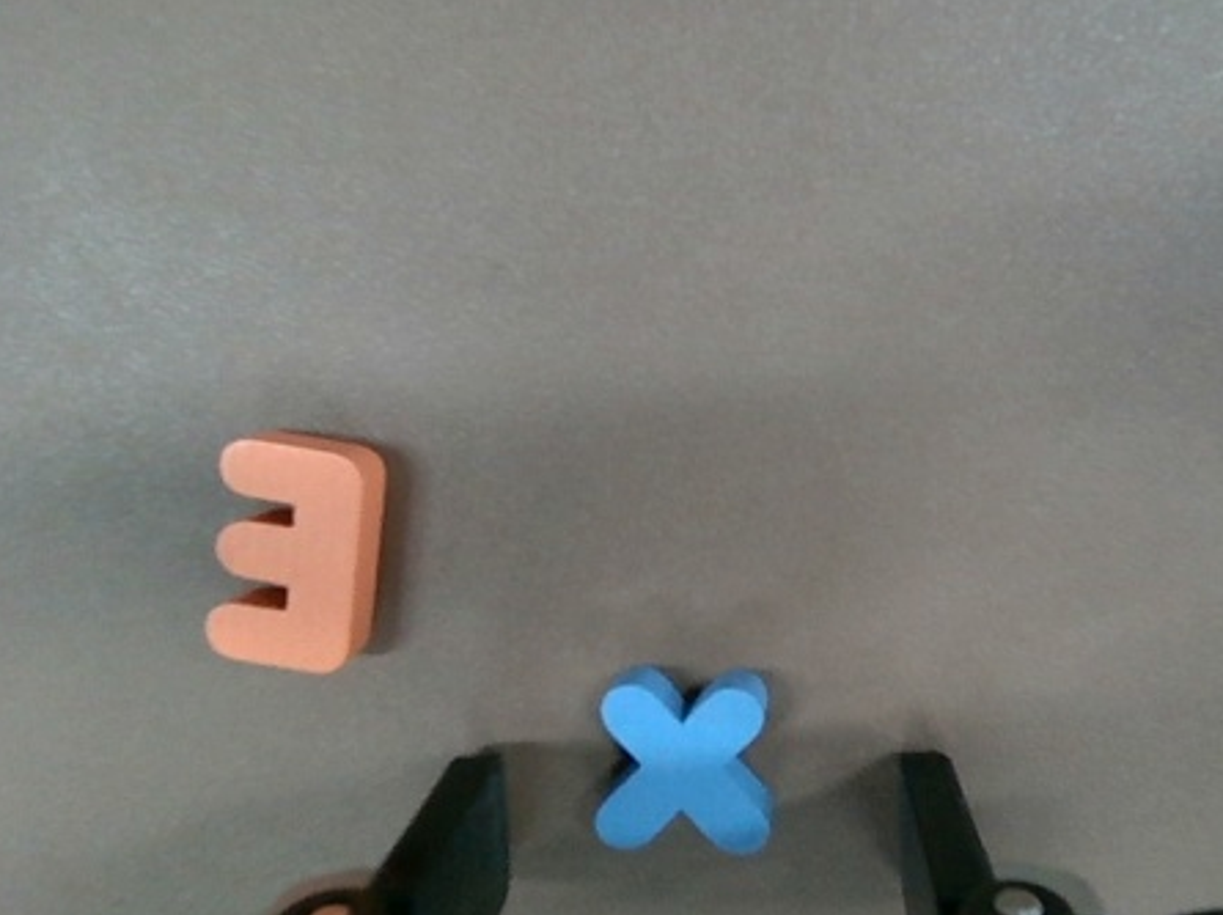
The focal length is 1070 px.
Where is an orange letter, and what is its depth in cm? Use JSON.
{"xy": [311, 548], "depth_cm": 14.3}
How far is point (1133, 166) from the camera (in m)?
0.138
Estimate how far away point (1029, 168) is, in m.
0.139
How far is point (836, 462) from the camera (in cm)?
14.6
